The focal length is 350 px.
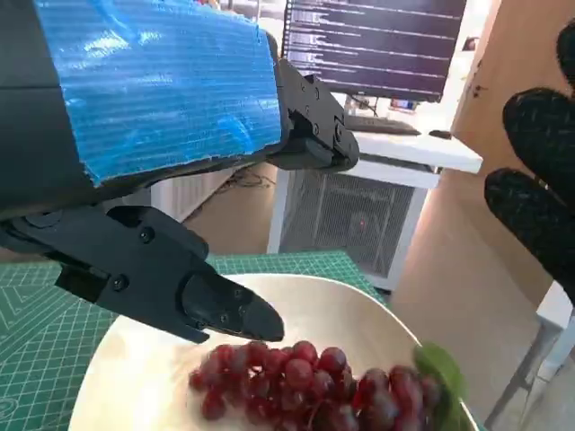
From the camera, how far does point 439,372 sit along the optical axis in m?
0.245

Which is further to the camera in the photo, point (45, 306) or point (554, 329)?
point (554, 329)

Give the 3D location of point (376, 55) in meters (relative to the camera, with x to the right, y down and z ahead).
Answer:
(0.333, -0.598, 1.289)

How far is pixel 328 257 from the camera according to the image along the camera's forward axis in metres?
0.488

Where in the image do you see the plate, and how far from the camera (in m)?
(145, 378), 0.253 m

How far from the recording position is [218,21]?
6.7 cm

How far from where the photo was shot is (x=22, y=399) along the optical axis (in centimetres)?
24.6

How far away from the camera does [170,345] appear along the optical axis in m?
0.281

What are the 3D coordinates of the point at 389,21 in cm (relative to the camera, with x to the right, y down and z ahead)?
(36.4, -69.2, 123.3)

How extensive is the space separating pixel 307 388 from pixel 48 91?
225mm

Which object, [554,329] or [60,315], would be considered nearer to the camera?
[60,315]

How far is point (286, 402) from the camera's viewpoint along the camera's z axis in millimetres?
232

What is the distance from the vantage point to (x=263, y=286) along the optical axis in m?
0.328

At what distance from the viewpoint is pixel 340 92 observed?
137.9cm

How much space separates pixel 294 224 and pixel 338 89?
2.553 ft

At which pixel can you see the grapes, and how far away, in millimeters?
(305, 382), 228 millimeters

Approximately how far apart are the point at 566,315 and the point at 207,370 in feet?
2.415

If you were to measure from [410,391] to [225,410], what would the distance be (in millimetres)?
130

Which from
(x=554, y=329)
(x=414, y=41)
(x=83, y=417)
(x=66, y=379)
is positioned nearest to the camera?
(x=83, y=417)
